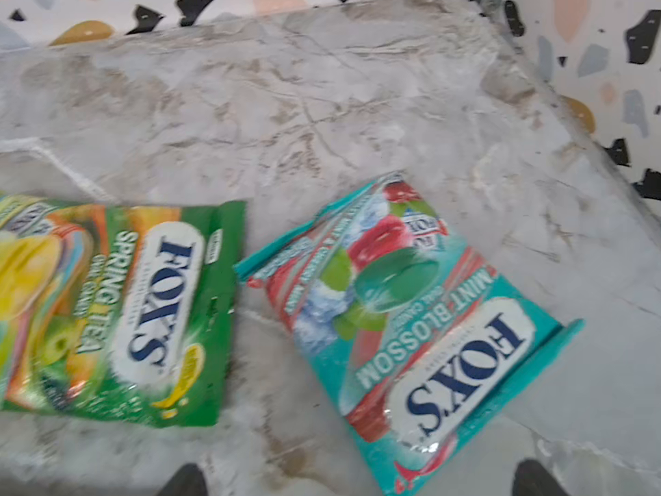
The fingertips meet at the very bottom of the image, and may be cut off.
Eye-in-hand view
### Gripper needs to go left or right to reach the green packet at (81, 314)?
left

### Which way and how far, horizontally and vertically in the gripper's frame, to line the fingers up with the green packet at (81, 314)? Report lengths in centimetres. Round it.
left 15 centimetres, then down 6 centimetres

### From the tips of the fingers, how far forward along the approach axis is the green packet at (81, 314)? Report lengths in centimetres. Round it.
approximately 14 centimetres

